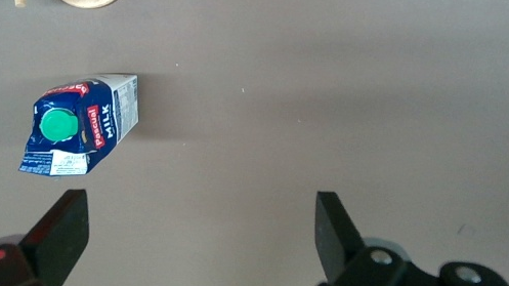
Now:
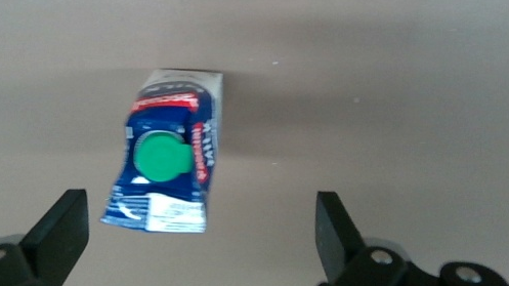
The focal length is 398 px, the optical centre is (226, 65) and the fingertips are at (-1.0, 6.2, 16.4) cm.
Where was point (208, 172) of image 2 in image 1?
[106, 141]
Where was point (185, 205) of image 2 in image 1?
[75, 156]
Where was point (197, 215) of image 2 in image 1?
[82, 162]
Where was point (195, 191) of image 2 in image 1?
[80, 146]
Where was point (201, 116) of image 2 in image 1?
[98, 101]
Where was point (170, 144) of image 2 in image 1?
[63, 116]
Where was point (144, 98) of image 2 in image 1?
[53, 89]
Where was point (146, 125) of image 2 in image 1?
[49, 105]
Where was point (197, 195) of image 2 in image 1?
[82, 148]
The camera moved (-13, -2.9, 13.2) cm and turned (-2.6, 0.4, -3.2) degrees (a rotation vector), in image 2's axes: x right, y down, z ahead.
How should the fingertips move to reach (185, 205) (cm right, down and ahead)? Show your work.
Match in image 1: (75, 156)
Lens distortion: small
Without the rotation = (75, 156) rotated by (2.6, -0.4, 3.2) degrees = (69, 129)
Parallax in x = 69 - 185 = -116 px
Pixels from centre = 69 - 226 = -157 px
Depth = (focal length * move right - pixels from centre * move ahead) / parallax = (398 * (-13) - (-157) * 13.2) / (-116) = (-5174 - (-2072.4)) / (-116) = -3101.6 / (-116) = 26.7 cm
Right of the camera = (x - centre x) * depth / focal length = (185 - 226) * 26.7 / 398 = -2.8 cm
Down from the camera = (y - centre y) * depth / focal length = (205 - 65) * 26.7 / 398 = 9.4 cm
Offset = (right, down, depth) - fingertips = (-2.8, 9.4, 26.7) - (-1.0, 6.2, 16.4) = (-1.8, 3.2, 10.3) cm
Would the fingertips close on that exact spot? no
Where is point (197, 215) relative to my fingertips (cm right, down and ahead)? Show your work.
Match in image 1: (82, 162)
Lens distortion: small
Without the rotation = (82, 162) rotated by (2.6, -0.4, 3.2) degrees = (76, 135)
Parallax in x = 76 - 197 = -121 px
Pixels from centre = 76 - 226 = -150 px
Depth = (focal length * move right - pixels from centre * move ahead) / parallax = (398 * (-13) - (-150) * 13.2) / (-121) = (-5174 - (-1980)) / (-121) = -3194 / (-121) = 26.4 cm
Right of the camera = (x - centre x) * depth / focal length = (197 - 226) * 26.4 / 398 = -1.9 cm
Down from the camera = (y - centre y) * depth / focal length = (215 - 65) * 26.4 / 398 = 9.9 cm
Offset = (right, down, depth) - fingertips = (-1.9, 9.9, 26.4) - (-1.0, 6.2, 16.4) = (-0.9, 3.7, 10.0) cm
Would the fingertips close on that exact spot? no
